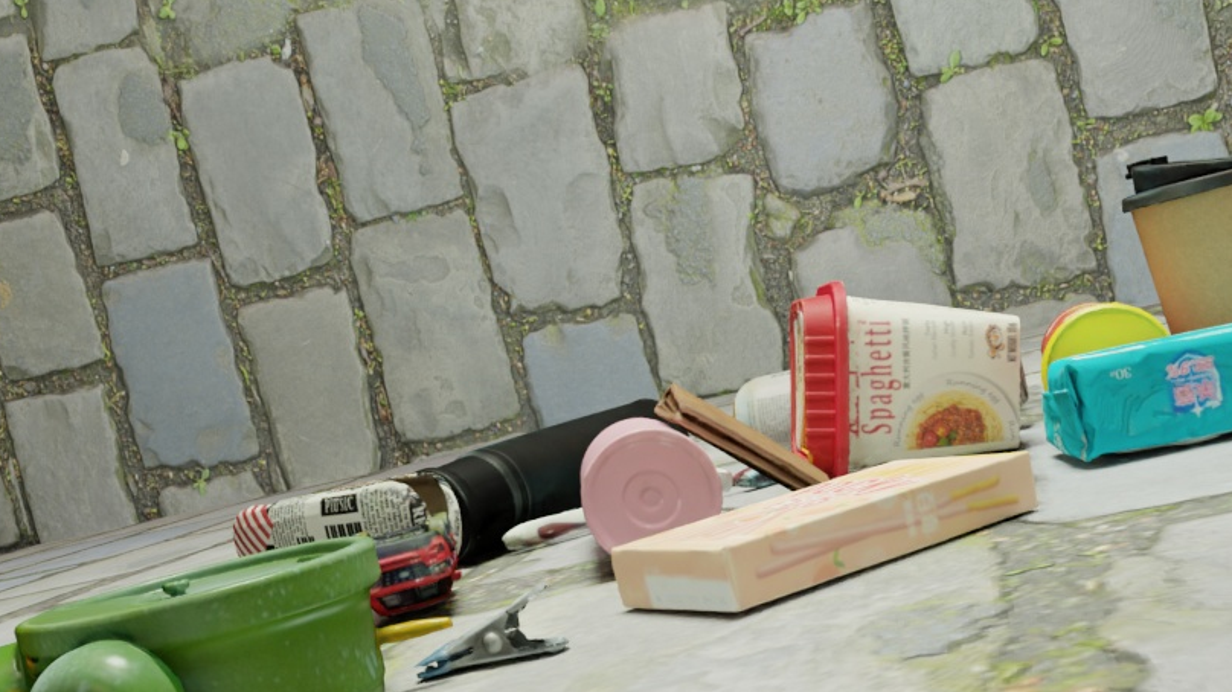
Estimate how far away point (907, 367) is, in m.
0.756
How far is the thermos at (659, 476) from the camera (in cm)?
73.5
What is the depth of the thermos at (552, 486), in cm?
92.8
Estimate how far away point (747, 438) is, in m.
0.699
